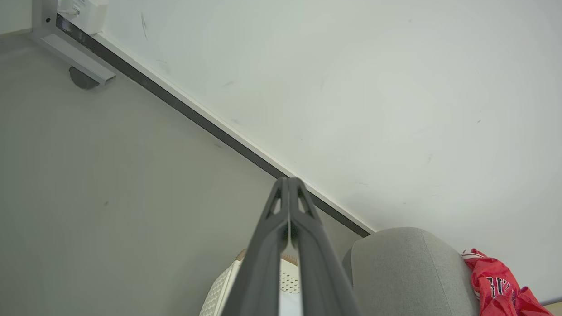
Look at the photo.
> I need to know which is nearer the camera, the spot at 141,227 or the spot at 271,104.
The spot at 141,227.
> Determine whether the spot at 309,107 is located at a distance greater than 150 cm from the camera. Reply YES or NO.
NO.
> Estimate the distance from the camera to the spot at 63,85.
Around 55.2 cm.
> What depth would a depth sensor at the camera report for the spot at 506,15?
Around 47.4 cm.
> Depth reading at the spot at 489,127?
Around 62.6 cm.
